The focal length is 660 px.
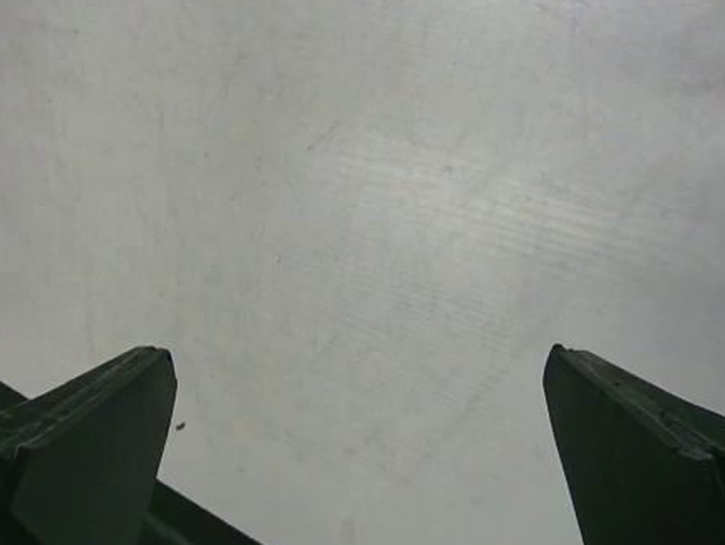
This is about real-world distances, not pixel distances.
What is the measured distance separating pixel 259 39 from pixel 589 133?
16.6 centimetres

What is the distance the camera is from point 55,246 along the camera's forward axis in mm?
467

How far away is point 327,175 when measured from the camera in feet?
1.08

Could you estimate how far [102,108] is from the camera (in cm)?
39.7

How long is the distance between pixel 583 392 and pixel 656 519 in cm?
3.3

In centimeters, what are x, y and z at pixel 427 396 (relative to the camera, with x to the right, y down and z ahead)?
(3.4, 6.5, 34.4)

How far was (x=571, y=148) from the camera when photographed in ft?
0.87

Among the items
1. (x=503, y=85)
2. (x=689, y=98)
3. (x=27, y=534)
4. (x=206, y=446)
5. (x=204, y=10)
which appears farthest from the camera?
(x=206, y=446)

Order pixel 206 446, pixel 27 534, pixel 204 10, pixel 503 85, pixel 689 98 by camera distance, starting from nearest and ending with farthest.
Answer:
pixel 27 534 < pixel 689 98 < pixel 503 85 < pixel 204 10 < pixel 206 446

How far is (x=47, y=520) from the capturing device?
3.60 inches

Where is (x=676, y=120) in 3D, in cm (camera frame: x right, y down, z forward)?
(11.7, -5.7, 24.2)

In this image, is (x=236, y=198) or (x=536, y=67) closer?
(x=536, y=67)

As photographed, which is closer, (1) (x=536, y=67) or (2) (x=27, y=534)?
(2) (x=27, y=534)

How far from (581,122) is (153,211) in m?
0.26

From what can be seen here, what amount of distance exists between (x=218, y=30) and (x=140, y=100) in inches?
2.94

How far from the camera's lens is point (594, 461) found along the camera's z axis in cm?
12.0

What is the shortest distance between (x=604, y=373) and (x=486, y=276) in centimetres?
18.5

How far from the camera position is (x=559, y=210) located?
0.28 m

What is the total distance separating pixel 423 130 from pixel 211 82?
0.13 m

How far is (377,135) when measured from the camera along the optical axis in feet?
1.01

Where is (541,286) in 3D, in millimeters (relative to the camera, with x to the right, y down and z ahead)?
(80, 6, 291)

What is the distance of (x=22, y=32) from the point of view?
1.344 ft

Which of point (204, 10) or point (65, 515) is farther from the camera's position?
point (204, 10)
